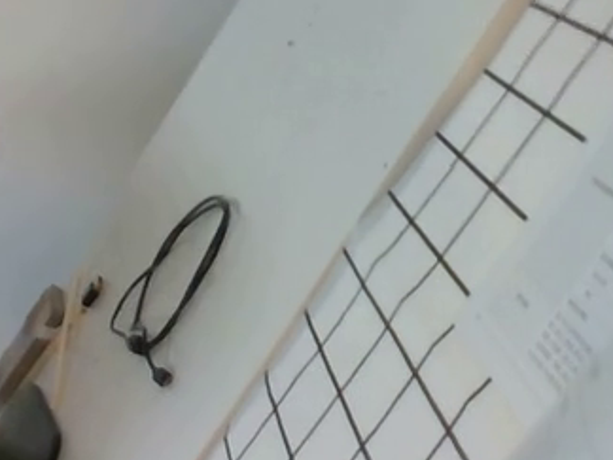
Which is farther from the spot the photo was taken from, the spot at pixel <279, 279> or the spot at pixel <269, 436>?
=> the spot at pixel <279, 279>
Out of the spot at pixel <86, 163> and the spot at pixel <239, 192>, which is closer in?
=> the spot at pixel <239, 192>
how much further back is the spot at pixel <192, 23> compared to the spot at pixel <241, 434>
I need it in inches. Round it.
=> 22 inches
